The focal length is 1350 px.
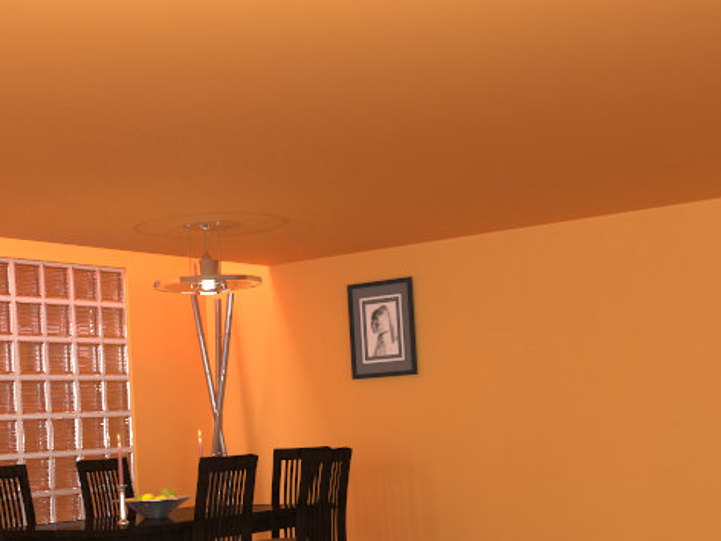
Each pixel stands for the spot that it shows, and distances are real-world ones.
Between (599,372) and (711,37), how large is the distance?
2.80m

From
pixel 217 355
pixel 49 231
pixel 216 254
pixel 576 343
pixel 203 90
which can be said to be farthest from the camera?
pixel 217 355

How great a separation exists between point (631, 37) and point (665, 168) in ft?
5.76

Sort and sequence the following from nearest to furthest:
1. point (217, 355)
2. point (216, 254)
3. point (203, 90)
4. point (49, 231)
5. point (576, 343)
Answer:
point (203, 90) → point (49, 231) → point (576, 343) → point (216, 254) → point (217, 355)

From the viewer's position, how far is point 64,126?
362cm

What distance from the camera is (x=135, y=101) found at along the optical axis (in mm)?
3420

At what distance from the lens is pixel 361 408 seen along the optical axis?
6493 mm

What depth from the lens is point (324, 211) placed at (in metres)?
5.29

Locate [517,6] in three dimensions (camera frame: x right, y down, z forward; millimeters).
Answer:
(320, -539, 2878)

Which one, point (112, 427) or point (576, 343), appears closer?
point (576, 343)

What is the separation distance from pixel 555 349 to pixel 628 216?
646 mm

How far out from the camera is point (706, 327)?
220 inches

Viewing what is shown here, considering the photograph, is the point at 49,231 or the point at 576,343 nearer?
the point at 49,231

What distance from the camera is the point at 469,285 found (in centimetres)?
621

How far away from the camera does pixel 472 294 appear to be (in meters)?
6.20

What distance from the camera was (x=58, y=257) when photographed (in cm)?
624

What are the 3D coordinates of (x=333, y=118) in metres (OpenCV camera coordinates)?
(-0.08, -0.41, 3.75)

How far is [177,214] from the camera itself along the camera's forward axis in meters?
5.14

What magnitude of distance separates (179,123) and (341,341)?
3.02 metres

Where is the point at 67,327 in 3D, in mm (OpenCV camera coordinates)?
(-1363, 265, 6250)

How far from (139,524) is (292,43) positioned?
2174 millimetres

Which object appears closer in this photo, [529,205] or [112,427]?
[529,205]

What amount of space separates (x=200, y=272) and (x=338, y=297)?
136 cm
